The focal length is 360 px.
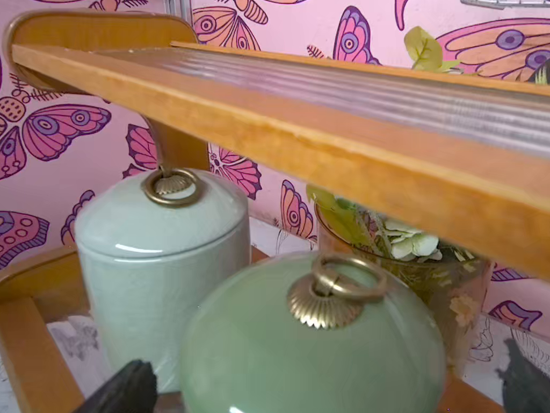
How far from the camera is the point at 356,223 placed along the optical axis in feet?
0.955

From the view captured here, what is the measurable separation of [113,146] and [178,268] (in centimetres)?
55.4

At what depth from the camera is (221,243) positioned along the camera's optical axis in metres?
0.162

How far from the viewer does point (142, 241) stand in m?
0.153

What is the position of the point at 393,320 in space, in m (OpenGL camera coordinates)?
(0.034, -0.030, -0.101)

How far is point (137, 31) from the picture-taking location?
0.240 metres

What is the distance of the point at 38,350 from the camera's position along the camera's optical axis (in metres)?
0.210

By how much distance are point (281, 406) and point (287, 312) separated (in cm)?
2.2

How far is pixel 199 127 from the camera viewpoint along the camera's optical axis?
0.084 meters

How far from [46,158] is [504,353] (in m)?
0.652

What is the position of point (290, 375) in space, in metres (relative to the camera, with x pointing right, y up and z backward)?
(0.005, -0.039, -0.094)

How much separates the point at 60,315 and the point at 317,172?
0.231m

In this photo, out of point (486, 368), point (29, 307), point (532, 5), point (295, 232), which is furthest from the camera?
point (295, 232)

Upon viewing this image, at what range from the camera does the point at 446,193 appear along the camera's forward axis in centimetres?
4.4

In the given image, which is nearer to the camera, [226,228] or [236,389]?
[236,389]

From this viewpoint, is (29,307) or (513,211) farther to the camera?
(29,307)

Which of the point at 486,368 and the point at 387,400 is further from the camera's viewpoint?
the point at 486,368

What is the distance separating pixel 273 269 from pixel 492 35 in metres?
0.385

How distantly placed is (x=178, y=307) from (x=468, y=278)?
8.77 inches

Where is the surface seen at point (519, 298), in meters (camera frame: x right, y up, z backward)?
(0.305, -0.107, -0.421)

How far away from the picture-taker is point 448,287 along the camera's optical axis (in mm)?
276

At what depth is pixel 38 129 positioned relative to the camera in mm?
558

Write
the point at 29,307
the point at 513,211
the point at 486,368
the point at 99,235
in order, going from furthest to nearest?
the point at 486,368, the point at 29,307, the point at 99,235, the point at 513,211
